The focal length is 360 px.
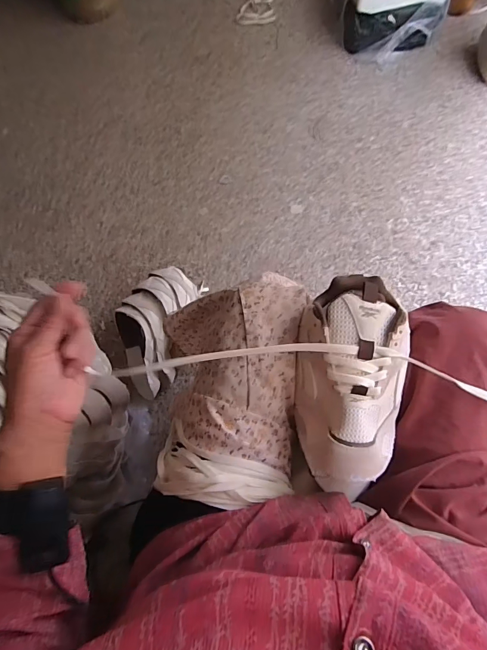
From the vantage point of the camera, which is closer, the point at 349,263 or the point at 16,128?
the point at 349,263

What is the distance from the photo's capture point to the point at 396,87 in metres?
1.179

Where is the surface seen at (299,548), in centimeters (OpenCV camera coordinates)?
(4.6, 18.5, 27.4)

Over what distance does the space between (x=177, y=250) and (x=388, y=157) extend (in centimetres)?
63.6

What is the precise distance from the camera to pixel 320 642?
0.180 metres

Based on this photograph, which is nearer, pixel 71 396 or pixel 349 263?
pixel 71 396

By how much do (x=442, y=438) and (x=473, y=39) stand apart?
1415 millimetres

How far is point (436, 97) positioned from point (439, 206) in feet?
1.247

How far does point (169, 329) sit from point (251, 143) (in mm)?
798

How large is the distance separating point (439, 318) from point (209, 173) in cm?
85.4

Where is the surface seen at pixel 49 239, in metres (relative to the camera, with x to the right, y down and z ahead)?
(-0.514, -0.216, 1.009)

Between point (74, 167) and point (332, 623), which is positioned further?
point (74, 167)

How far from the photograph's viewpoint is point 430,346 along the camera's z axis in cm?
38.6

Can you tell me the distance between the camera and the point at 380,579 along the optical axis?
237 millimetres

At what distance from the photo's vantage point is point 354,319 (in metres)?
0.364

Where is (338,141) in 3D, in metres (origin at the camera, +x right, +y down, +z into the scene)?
(0.272, -0.508, 1.109)

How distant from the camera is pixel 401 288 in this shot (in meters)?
0.911

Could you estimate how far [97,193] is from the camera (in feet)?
3.542

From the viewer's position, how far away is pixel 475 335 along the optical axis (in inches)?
15.06

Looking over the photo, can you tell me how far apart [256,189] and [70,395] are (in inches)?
34.09

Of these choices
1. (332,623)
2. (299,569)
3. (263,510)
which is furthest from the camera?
(263,510)

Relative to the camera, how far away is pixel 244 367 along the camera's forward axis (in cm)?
38.9

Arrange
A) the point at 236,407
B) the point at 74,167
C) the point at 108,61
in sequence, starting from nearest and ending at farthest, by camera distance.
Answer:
1. the point at 236,407
2. the point at 74,167
3. the point at 108,61
